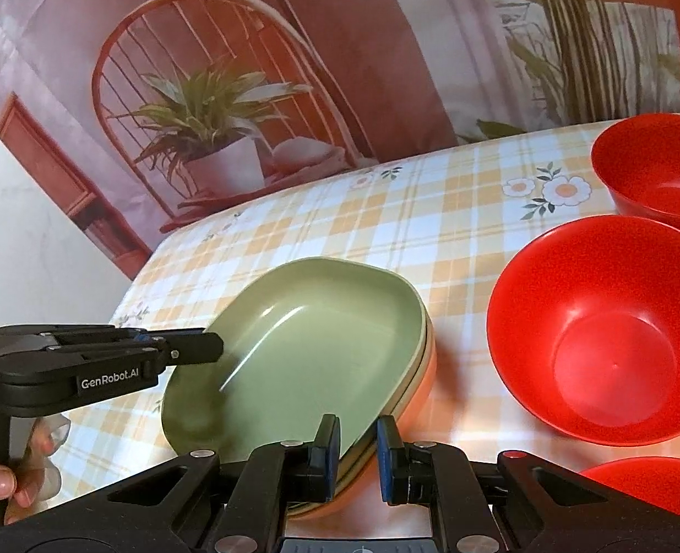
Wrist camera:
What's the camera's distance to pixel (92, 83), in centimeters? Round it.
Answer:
53
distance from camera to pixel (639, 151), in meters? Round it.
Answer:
0.22
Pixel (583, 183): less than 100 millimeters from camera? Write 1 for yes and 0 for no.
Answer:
0
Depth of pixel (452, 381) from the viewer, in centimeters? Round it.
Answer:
22
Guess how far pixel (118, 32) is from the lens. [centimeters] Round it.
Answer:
45
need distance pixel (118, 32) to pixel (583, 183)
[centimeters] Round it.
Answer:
60
